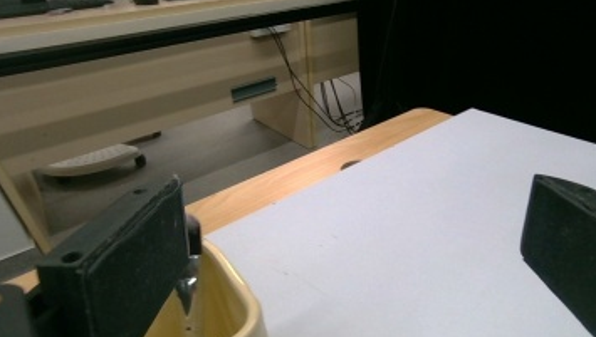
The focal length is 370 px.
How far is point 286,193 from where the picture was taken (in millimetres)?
470

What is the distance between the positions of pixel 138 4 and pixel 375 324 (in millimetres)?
1384

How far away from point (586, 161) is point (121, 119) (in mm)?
1318

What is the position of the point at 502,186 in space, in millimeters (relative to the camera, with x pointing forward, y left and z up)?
(404, -235, -21)

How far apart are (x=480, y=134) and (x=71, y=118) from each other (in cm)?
122.2

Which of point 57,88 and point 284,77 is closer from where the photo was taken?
point 57,88

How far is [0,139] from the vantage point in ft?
3.695

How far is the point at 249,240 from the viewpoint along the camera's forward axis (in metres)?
0.367

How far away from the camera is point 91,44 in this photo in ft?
2.894

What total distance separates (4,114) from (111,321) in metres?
1.345

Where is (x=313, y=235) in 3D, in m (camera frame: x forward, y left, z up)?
(0.364, -0.016, -0.067)

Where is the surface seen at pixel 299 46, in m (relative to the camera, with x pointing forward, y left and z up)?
(1.569, -0.009, 0.527)

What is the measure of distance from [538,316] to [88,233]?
0.307 m

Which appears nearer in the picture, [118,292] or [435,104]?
[118,292]

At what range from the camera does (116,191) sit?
1.637 meters

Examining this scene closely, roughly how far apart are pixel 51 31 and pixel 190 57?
1.365ft

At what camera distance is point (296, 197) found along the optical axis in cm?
42.4

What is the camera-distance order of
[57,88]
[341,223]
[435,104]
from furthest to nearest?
[435,104] → [57,88] → [341,223]

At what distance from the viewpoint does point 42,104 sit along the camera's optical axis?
1.150 m

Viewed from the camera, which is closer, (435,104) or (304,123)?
(435,104)

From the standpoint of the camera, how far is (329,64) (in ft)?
5.562

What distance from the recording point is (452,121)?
562mm

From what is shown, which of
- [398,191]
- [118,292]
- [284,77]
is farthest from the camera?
[284,77]
